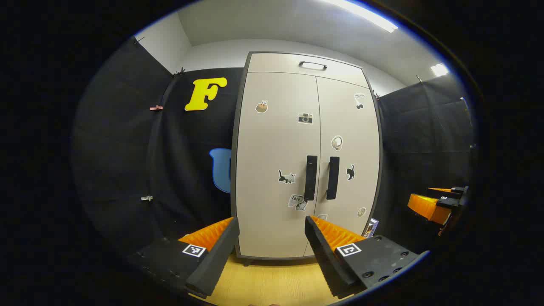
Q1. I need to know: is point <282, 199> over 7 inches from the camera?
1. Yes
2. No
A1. 1

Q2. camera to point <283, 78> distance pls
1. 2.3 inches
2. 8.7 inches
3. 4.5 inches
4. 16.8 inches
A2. 4

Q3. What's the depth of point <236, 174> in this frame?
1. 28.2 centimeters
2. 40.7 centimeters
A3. 2

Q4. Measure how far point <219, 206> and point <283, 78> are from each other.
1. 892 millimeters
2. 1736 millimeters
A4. 1

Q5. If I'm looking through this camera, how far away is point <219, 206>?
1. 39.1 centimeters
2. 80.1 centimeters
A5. 2

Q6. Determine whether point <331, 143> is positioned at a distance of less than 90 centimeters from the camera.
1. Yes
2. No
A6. 1

